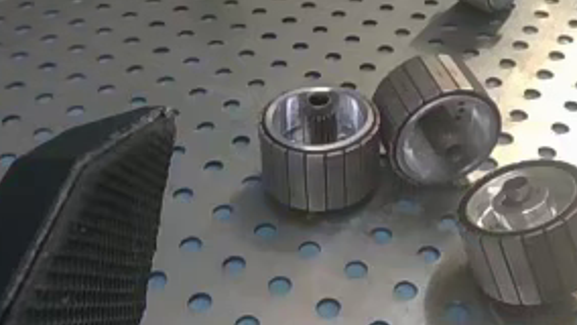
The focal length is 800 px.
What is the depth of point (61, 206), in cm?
7.4
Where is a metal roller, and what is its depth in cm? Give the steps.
Position in the image: (437, 112)
Edge pixels: (388, 154), (480, 84)
Apparent size = sqrt((480 - 388)^2 + (154 - 84)^2) = 116 px
Actual size: about 3.3 cm
Distance = focal length * actual size / apparent size = 800 * 3.3 / 116 = 22.8 cm
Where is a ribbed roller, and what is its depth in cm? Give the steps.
Position in the image: (529, 220)
Edge pixels: (512, 165), (551, 301)
Apparent size = sqrt((551 - 512)^2 + (301 - 165)^2) = 141 px
Actual size: about 3.7 cm
Distance = focal length * actual size / apparent size = 800 * 3.7 / 141 = 21.0 cm
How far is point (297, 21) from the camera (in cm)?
32.7
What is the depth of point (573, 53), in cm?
31.0
